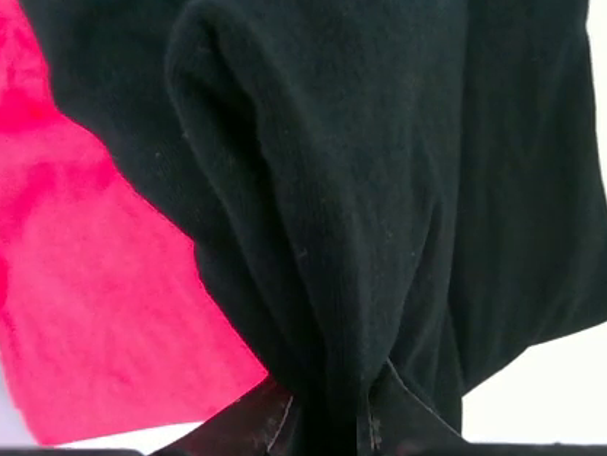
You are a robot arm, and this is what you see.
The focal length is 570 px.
I need to know which of point <395, 445> and point <109, 338> is farther from the camera.
point <109, 338>
What distance separates the pink shirt at <79, 260> from the camera? Report lengths in cm.
approx. 32.4 cm
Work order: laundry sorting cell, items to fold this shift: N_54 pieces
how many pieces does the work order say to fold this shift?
The work order says N_54 pieces.
Find the real distance, not the image one, between the pink shirt at <79, 260> and point <318, 445>. Report lengths in cm.
approx. 25.2 cm
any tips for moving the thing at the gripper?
Keep hold of the bunched fold and lift slowly so it doesn't drag anything else along.
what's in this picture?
A bunched-up black cloth at the gripper, with a bright pink cloth beside it on a white surface.
Does point <106, 442> lie beyond 15 cm of the camera? True or false?
true
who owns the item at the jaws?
Can't tell from the photo.
